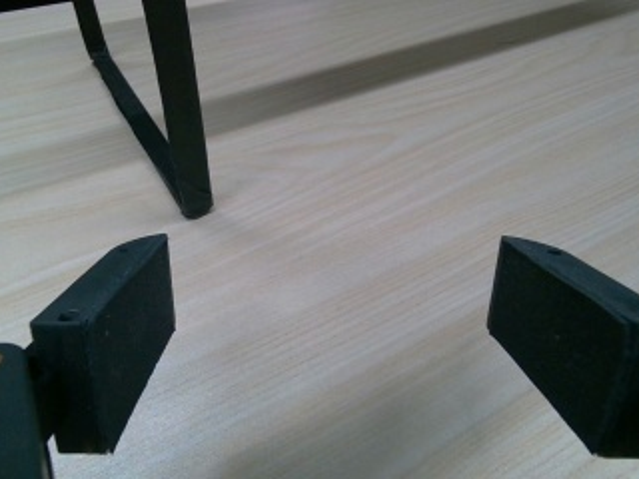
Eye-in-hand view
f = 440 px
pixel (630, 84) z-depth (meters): 0.28
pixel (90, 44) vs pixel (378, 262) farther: pixel (90, 44)
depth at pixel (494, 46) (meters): 0.32
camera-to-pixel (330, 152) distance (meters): 0.22
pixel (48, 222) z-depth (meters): 0.17
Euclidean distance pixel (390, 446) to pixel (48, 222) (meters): 0.15
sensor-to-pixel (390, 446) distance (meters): 0.12
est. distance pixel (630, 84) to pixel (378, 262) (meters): 0.23
